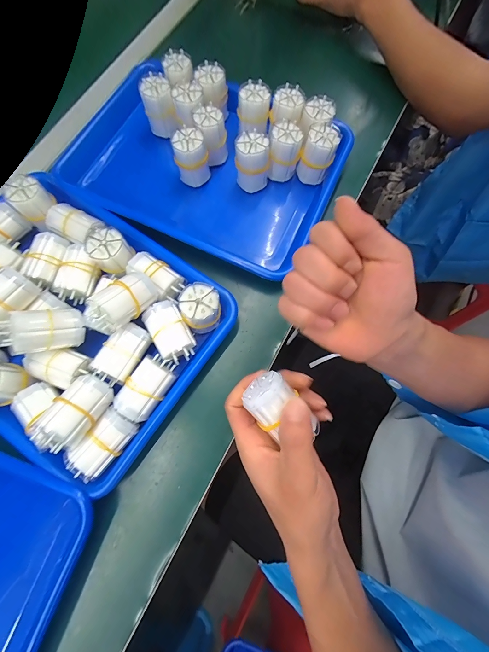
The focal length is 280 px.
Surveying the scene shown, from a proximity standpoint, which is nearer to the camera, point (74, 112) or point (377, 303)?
point (377, 303)

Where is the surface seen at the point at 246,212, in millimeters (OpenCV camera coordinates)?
(2, -151, 368)

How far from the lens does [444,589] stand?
265mm

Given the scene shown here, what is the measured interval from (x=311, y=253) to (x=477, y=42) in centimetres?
131.2

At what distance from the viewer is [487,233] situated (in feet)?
1.736

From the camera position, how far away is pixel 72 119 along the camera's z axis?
1.484ft

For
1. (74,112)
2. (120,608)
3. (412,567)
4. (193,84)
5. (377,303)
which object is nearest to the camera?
(377,303)

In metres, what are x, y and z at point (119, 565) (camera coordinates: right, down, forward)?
(-0.119, 0.229, 0.266)

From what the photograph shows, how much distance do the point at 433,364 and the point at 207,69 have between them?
433 millimetres

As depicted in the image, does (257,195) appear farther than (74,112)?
No

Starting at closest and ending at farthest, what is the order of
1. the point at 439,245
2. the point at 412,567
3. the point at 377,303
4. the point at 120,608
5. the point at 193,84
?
the point at 377,303
the point at 120,608
the point at 412,567
the point at 193,84
the point at 439,245

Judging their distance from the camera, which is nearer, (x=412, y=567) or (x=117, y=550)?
(x=117, y=550)

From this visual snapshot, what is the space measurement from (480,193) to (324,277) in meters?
0.501

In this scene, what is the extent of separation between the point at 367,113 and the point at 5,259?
553 millimetres

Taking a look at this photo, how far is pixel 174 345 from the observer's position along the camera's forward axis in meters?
0.289

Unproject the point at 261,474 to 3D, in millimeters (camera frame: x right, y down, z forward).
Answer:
(13, 116, 218)

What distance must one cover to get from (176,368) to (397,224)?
1.946 ft

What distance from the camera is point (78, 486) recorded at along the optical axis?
25.8 cm

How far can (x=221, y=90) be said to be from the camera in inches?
14.07

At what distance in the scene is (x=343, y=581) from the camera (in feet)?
0.739

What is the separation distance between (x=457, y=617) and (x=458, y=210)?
609mm

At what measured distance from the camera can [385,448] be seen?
1.265 ft

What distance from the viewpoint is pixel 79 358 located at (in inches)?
11.25
